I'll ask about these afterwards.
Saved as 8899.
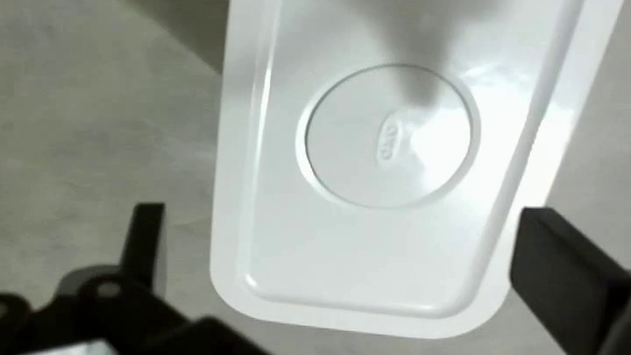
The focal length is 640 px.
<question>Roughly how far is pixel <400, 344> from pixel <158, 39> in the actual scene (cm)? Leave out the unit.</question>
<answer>27.9</answer>
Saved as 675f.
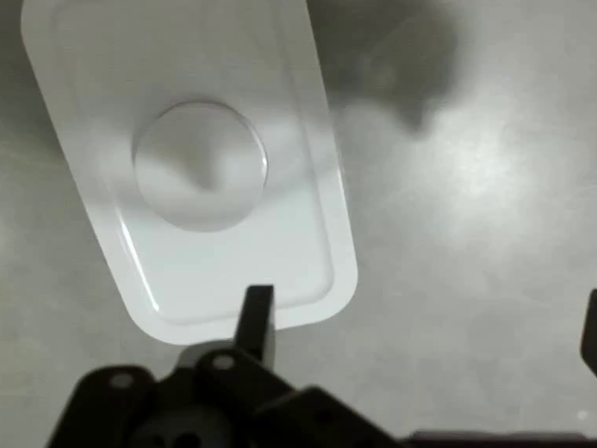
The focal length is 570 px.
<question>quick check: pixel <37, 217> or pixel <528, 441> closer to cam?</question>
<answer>pixel <528, 441></answer>
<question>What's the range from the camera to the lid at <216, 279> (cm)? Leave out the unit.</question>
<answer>25.4</answer>
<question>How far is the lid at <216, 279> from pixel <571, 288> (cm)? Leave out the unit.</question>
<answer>17.7</answer>
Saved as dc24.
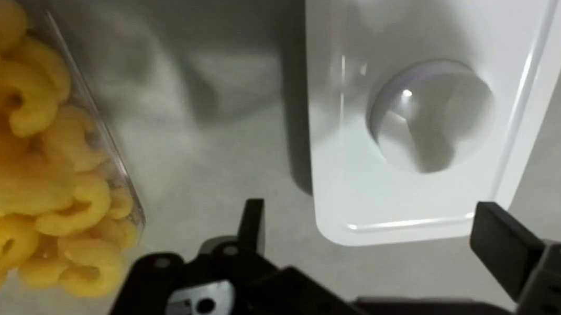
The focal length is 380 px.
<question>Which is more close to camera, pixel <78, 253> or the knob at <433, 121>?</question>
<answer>knob at <433, 121></answer>
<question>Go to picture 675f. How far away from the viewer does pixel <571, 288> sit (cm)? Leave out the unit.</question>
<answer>28.3</answer>
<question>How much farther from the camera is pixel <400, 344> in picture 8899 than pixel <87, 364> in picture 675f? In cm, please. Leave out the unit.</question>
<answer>16.5</answer>
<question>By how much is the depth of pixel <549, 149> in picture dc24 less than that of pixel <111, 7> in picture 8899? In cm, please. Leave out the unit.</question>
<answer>12.5</answer>
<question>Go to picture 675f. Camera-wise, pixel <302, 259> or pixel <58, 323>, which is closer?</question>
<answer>pixel <302, 259></answer>
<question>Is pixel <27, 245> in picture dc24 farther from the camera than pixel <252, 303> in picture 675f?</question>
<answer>Yes</answer>
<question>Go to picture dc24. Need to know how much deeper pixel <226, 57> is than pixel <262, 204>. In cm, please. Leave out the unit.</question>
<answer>4.3</answer>
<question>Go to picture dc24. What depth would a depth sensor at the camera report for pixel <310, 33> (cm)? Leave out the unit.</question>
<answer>15.1</answer>
